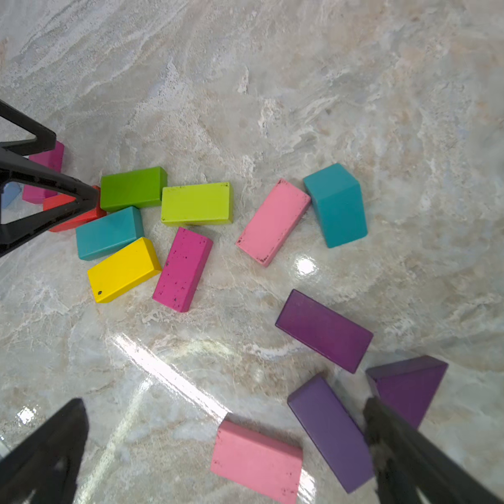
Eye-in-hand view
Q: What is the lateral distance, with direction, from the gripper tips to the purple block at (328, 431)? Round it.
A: right: 6cm
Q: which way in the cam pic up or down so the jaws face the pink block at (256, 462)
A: down
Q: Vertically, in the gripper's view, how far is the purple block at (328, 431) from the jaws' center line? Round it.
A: down: 9cm
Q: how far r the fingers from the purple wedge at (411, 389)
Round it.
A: 13cm
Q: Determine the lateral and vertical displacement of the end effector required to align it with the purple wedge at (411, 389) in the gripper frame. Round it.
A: right: 11cm and down: 5cm
